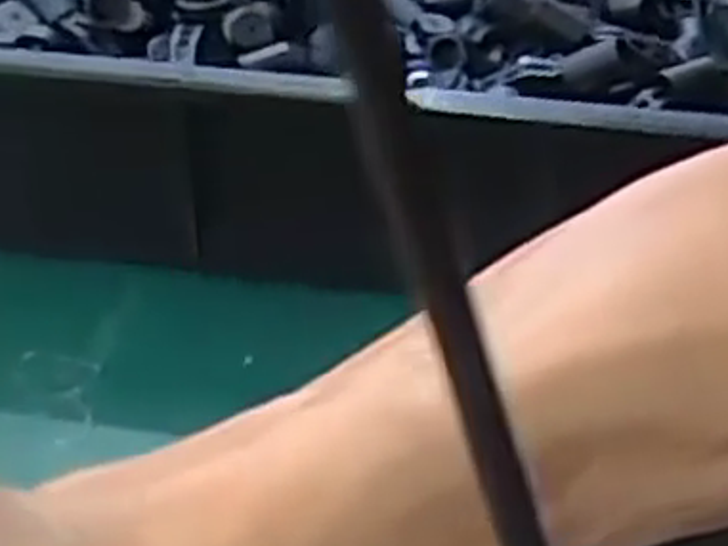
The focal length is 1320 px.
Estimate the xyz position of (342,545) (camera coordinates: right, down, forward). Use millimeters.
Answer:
(-3, 41, 206)

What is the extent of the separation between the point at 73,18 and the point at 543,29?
19.0 cm

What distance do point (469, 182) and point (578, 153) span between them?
37 mm

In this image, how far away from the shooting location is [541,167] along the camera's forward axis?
17.45 inches

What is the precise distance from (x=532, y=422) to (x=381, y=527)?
3.6 centimetres

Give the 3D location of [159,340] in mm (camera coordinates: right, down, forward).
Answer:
(-73, 24, 475)

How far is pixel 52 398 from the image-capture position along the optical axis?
46.1cm

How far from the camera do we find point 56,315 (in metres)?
0.490

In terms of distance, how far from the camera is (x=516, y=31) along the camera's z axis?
54.8cm

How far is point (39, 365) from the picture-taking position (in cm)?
47.5

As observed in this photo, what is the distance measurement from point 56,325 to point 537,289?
0.899ft

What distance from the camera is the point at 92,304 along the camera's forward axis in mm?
492

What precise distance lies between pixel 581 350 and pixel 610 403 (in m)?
0.011

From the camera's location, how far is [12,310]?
495 millimetres

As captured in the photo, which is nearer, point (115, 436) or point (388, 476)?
point (388, 476)

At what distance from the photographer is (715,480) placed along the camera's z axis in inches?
10.22

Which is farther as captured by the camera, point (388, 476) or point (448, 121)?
point (448, 121)

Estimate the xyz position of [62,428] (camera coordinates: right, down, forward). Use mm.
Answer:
(-103, 53, 452)

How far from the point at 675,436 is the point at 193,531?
3.90 inches

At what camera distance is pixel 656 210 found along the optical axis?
10.91 inches
